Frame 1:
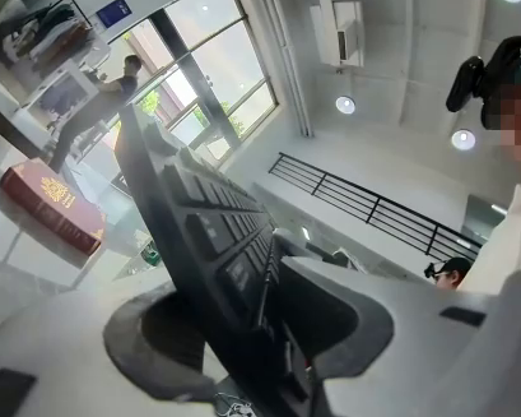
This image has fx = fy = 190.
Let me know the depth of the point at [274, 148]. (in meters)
3.34 m
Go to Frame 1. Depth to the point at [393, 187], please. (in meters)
2.44 m
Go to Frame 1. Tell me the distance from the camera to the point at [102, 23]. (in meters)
1.11 m
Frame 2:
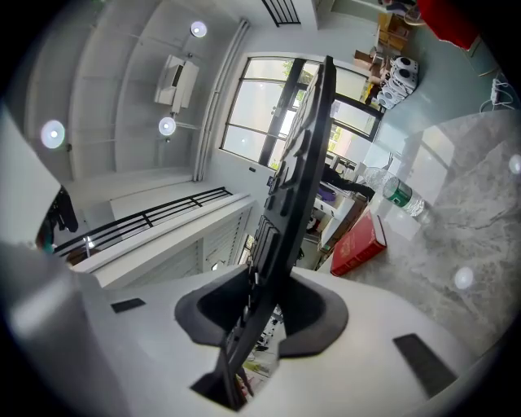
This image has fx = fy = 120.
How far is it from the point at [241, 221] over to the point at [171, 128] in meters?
3.24 m
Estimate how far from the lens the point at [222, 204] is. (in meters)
3.25 m
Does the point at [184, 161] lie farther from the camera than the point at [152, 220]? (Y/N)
Y
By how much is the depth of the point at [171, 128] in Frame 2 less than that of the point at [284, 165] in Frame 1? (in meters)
1.40 m
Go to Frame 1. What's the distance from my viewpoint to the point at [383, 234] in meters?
2.36 m
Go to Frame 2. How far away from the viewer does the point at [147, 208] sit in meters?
2.27 m
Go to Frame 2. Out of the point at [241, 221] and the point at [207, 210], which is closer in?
The point at [207, 210]
